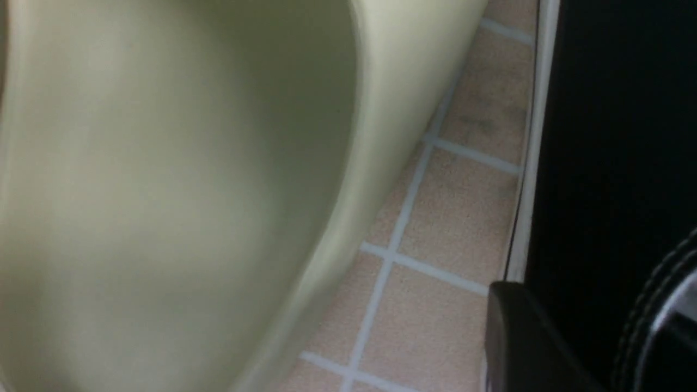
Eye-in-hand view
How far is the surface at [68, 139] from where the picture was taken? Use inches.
about 5.6 in

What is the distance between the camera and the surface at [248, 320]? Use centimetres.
about 14.8 cm

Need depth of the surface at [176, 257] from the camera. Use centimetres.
about 15.4 cm

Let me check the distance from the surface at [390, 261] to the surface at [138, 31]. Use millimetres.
about 105 mm

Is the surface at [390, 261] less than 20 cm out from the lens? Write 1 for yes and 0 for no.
1

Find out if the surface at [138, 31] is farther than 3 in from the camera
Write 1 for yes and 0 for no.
1

